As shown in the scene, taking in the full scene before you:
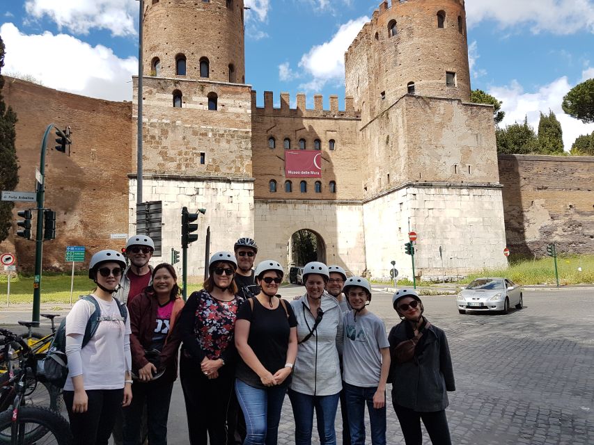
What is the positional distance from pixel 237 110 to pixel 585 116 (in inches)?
1731

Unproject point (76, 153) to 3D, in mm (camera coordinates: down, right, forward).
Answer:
(-4334, -13808, 27953)

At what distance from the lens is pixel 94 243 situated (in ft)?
92.2

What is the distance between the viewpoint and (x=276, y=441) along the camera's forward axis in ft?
11.1

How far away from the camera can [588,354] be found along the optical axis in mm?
7938

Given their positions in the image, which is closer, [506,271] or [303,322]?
[303,322]

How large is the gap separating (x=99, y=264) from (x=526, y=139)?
53475mm

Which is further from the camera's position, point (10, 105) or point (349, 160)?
point (349, 160)

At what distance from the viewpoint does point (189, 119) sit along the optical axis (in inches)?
998

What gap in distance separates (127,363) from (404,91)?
2723cm

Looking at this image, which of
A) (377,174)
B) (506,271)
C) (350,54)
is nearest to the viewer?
(506,271)

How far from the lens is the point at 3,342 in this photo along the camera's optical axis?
4.87 metres

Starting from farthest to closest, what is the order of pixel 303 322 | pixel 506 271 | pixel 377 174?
pixel 377 174 → pixel 506 271 → pixel 303 322

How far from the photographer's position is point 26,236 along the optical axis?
1055 cm

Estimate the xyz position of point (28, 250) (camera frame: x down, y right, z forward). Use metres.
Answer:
(1.62, -15.37, 25.62)

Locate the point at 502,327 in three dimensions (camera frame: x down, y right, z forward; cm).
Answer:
(261, 512, 1115)

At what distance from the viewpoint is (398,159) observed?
2648 cm

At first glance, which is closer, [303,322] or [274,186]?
[303,322]

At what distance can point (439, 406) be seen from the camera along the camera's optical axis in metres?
3.24

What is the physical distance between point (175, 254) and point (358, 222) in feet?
45.4

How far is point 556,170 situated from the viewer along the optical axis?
33.1 metres

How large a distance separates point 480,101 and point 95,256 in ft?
164

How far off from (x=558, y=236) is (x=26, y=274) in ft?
115
